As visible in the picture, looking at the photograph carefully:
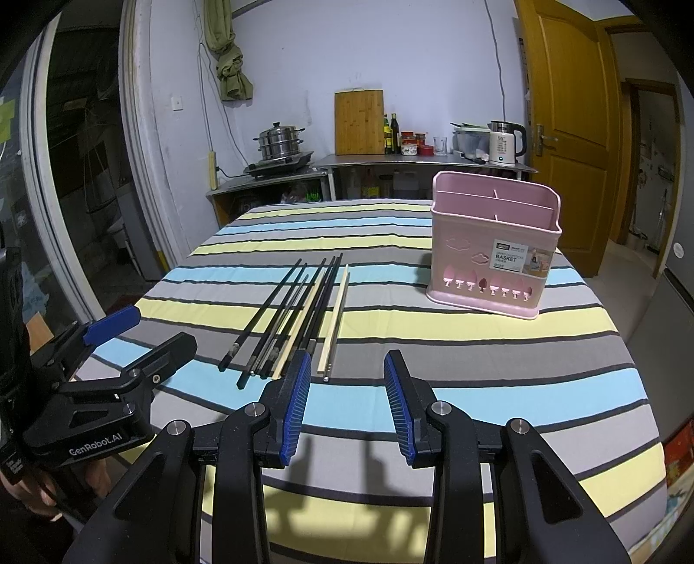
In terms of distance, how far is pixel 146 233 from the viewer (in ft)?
4.86

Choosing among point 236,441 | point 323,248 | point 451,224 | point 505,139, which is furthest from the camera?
point 505,139

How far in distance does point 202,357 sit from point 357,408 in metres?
0.18

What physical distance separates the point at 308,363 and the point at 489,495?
15.3 centimetres

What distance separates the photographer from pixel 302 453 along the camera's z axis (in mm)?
172

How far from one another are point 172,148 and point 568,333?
1.60m

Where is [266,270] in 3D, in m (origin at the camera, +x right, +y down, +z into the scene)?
(-0.126, -0.033, 0.416)

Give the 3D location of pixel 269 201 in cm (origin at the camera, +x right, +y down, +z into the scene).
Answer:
(-45.2, -53.5, 149.8)

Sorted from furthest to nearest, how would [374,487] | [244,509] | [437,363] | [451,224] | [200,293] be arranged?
[200,293] > [451,224] > [437,363] > [374,487] > [244,509]

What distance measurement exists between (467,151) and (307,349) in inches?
60.47

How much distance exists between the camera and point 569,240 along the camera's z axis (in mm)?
1258

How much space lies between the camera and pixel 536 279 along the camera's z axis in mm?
232

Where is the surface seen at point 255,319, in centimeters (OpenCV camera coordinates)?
(-10.9, 3.5, 31.4)

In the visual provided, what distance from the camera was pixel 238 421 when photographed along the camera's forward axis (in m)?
0.07

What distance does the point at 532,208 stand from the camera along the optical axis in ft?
0.76

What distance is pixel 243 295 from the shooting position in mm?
363

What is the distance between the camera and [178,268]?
46.6 cm

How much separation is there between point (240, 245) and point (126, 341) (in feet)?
0.98

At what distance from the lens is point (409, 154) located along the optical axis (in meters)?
1.37

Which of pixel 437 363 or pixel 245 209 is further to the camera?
pixel 245 209

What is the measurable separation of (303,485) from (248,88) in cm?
201.6

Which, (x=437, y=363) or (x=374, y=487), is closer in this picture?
(x=374, y=487)

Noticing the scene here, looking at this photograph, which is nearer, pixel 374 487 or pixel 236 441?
pixel 236 441
